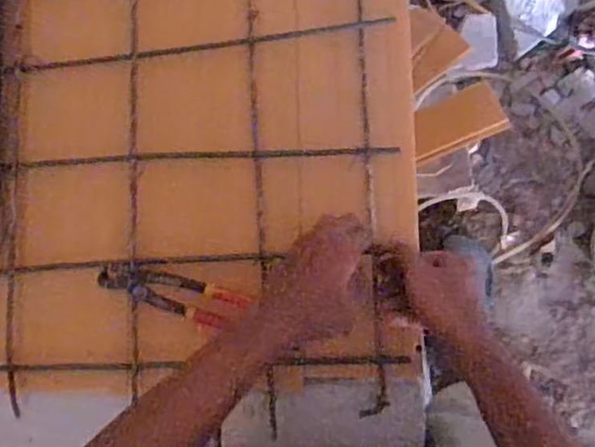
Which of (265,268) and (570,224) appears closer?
(265,268)

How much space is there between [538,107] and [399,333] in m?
0.924

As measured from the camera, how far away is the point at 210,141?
70.7cm

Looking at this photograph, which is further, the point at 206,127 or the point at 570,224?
the point at 570,224

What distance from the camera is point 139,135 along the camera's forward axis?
712 mm

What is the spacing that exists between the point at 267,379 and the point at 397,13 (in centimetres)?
41.7

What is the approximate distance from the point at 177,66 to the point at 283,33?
0.414ft

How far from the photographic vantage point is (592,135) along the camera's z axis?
4.589ft

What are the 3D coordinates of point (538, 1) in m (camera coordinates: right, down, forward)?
(0.540, -0.495, 1.348)

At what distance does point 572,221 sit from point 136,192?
3.386 feet

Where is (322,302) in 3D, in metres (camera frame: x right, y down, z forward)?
(0.026, 0.080, 0.688)

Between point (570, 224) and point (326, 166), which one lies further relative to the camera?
point (570, 224)

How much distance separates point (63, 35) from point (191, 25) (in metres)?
0.150

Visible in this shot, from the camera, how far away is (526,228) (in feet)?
4.554

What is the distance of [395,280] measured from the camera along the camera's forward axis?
67.2 cm

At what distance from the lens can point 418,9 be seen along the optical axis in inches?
52.92

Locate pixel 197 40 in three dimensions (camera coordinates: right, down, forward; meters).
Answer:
(-0.114, -0.210, 0.703)

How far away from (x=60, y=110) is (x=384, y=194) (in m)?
0.381

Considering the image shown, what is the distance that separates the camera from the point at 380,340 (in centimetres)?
68.4

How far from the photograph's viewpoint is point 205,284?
69.1 cm

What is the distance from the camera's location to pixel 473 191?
4.606 feet
